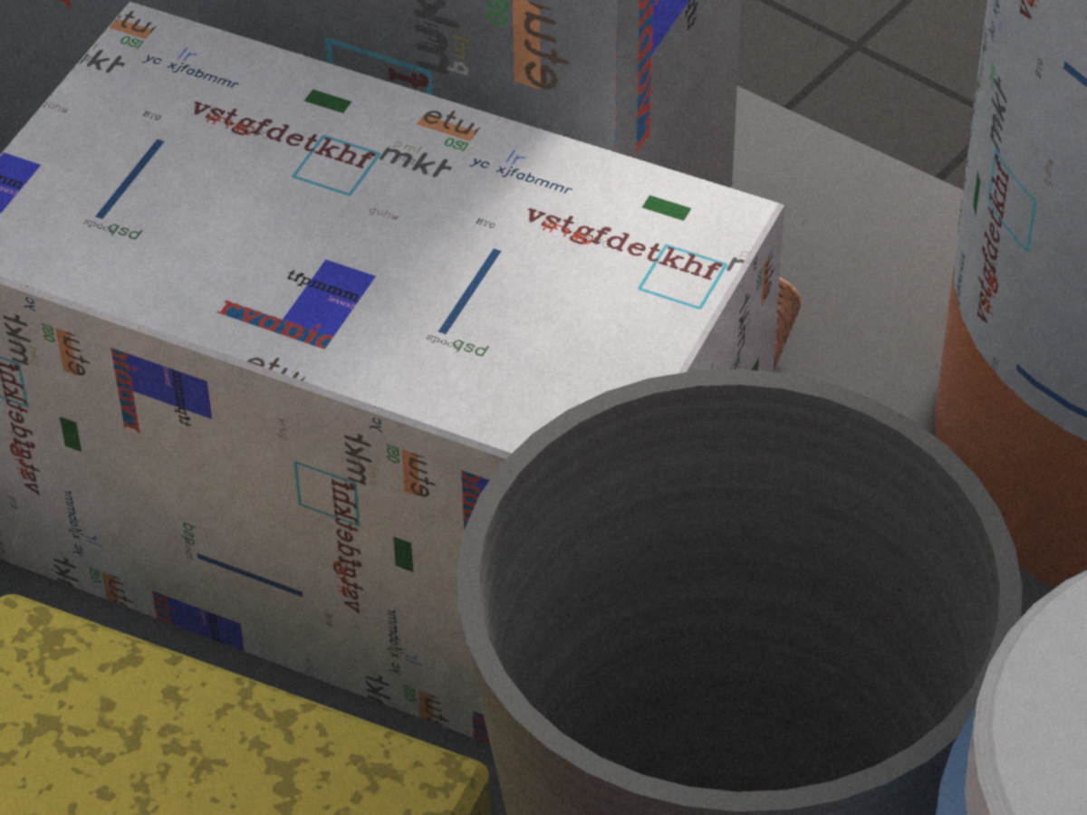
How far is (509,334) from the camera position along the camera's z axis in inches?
18.51

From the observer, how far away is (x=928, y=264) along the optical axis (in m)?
0.59

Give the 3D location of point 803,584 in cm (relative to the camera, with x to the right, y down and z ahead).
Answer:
(3.9, 2.7, 45.4)

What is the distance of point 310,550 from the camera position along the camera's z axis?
49.4 cm

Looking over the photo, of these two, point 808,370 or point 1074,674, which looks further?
point 808,370

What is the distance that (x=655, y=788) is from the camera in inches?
15.15

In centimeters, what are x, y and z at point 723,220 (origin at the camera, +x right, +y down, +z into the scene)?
(2.9, -3.0, 48.7)

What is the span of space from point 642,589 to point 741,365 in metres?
0.06

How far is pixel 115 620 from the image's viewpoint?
53.2cm

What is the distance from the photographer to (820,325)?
1.895 ft

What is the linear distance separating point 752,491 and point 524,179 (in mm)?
78

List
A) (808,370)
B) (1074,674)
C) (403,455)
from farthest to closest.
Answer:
(808,370) → (403,455) → (1074,674)

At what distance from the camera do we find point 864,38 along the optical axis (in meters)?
0.64

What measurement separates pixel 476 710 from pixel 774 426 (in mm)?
97

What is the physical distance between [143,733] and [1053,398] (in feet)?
0.52

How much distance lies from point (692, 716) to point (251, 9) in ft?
0.52

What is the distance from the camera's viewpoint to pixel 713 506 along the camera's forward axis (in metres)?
0.45

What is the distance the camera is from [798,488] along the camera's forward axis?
442 millimetres

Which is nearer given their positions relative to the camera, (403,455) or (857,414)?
(857,414)

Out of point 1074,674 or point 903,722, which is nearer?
point 1074,674

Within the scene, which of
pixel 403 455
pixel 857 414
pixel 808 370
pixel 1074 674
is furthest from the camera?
pixel 808 370

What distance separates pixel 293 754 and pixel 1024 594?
0.452 ft

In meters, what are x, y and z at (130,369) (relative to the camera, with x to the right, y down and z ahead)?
(-0.066, -0.006, 0.481)
